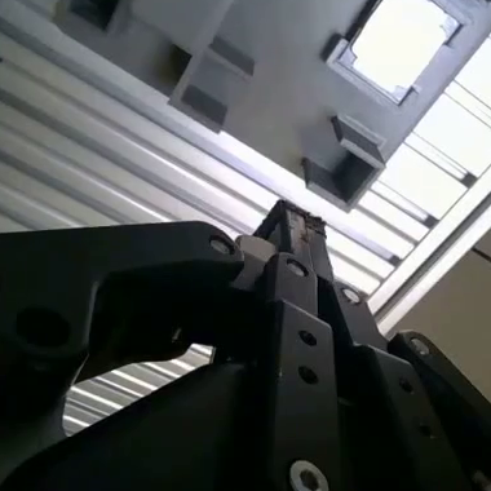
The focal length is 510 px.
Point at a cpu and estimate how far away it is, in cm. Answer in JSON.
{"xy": [405, 39], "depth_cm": 28.5}
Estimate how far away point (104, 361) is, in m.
0.097
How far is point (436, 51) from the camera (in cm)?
28.9
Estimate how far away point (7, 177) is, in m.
0.348
